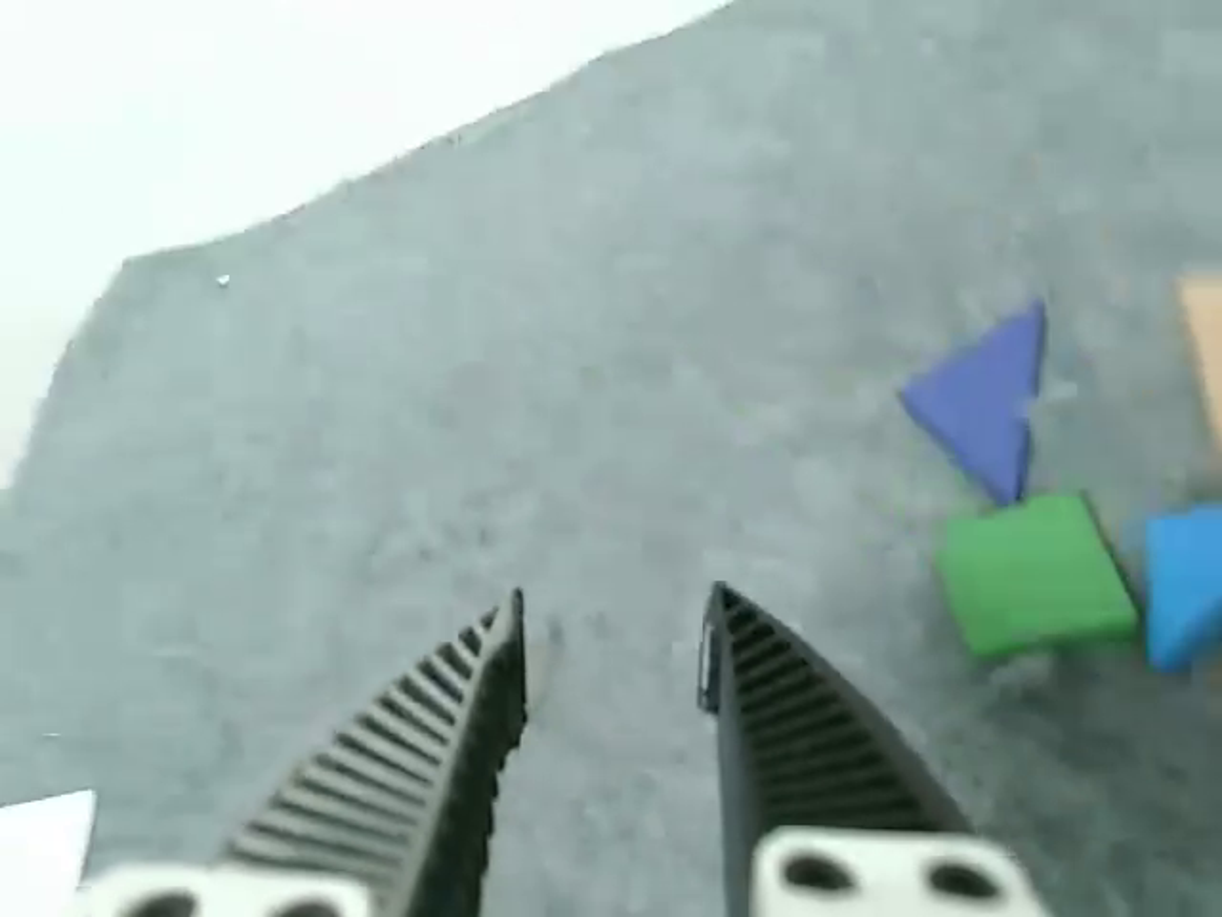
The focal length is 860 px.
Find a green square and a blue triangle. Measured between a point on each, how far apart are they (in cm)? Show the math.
Green square: at (1028, 572), depth: about 21.0 cm
Blue triangle: at (1180, 543), depth: about 19.7 cm
Offset in the image plane: about 3.0 cm
Depth offset = 21.0 - 19.7 = 1.3 cm
Total distance = sqrt(offset in the image plane^2 + depth offset^2) = sqrt(3.0^2 + 1.3^2) = 3.3 cm
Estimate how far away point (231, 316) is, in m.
0.44
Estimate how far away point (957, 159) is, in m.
0.29
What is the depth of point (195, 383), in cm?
42.6
